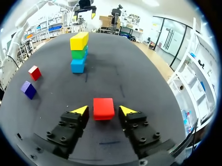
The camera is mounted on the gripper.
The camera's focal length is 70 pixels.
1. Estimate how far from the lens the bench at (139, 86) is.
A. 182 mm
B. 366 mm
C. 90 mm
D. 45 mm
A.
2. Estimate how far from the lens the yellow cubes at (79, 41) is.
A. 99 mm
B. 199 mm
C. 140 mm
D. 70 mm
C.
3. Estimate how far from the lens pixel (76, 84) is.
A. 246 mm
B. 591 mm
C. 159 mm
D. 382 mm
C.
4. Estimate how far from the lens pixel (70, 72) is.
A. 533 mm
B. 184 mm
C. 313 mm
B.
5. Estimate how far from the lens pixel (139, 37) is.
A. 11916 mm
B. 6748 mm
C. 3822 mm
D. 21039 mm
C.
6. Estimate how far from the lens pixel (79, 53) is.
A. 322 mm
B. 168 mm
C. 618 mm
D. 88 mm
B.
